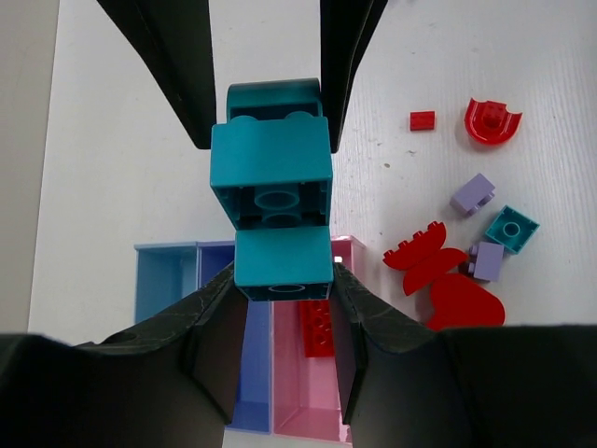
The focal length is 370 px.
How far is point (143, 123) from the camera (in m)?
0.48
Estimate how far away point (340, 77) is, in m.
0.11
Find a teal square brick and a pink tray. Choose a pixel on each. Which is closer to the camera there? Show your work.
Teal square brick: at (283, 263), depth ≈ 11.6 cm
Pink tray: at (308, 413), depth ≈ 34.7 cm
Comparison: 11.6 < 34.7
Answer: teal square brick
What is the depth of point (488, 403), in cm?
3.0
